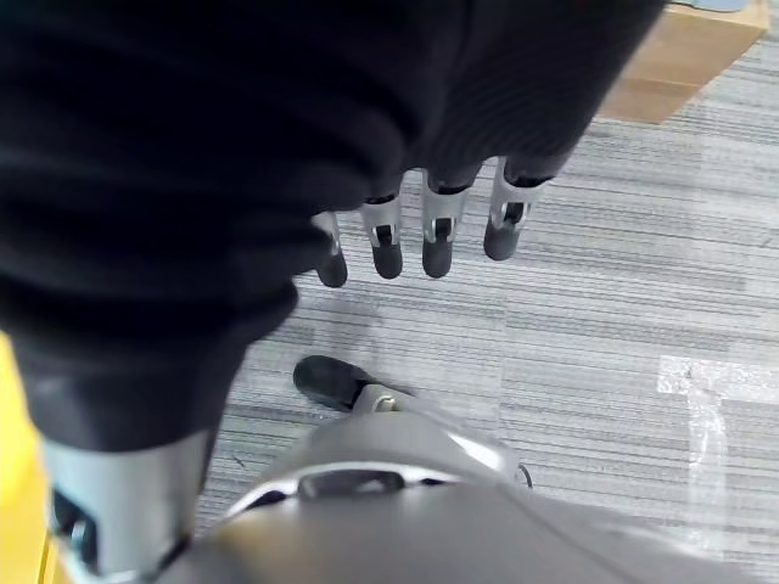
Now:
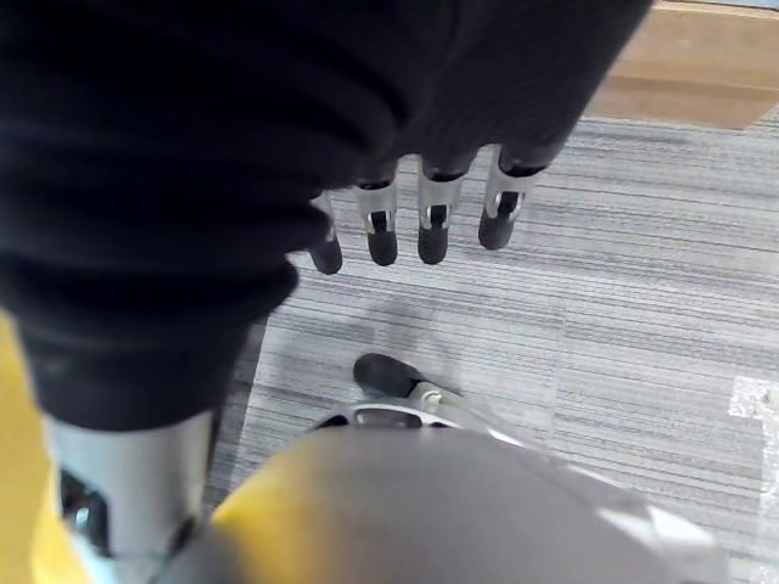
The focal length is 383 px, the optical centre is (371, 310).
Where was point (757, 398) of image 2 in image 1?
[681, 374]
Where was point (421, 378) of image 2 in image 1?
[369, 379]
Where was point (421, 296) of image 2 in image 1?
[364, 292]
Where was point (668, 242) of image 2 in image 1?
[596, 231]
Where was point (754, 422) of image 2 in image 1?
[679, 397]
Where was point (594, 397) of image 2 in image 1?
[536, 384]
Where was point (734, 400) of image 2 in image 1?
[661, 378]
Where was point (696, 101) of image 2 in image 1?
[618, 95]
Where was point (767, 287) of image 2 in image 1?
[684, 271]
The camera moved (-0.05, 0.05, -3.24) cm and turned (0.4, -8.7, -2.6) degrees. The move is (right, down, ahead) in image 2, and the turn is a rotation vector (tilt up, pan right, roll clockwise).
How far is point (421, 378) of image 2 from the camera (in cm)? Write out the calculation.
Same point in image 1: (369, 379)
Lens distortion: small
Without the rotation = (369, 379) rotated by (-0.4, 8.7, 2.6) degrees = (424, 384)
Disparity in y = 384 − 378 = 6 px, too small to triangulate
Estimated depth ≈ 56.4 cm
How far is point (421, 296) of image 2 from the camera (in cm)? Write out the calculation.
Same point in image 1: (364, 292)
Lens distortion: small
Without the rotation = (364, 292) rotated by (-0.4, 8.7, 2.6) degrees = (423, 296)
Disparity in x = 423 − 421 = 2 px, too small to triangulate
Estimated depth ≈ 59.8 cm
